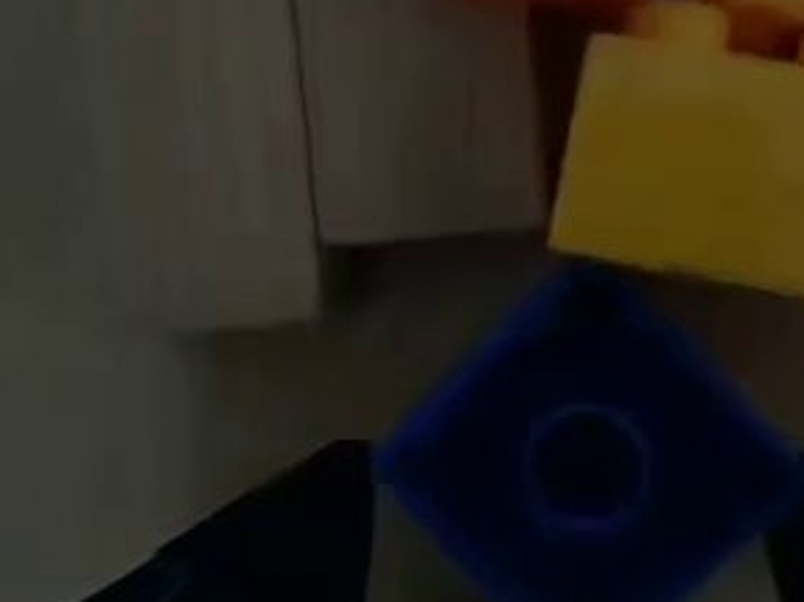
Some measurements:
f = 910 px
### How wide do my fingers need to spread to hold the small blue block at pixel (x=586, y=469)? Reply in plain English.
3.1cm or so.

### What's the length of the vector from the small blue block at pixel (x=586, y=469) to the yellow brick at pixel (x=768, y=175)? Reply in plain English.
It comes to 3.4cm.

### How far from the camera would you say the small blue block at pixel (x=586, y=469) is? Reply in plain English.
Roughly 9.0cm.

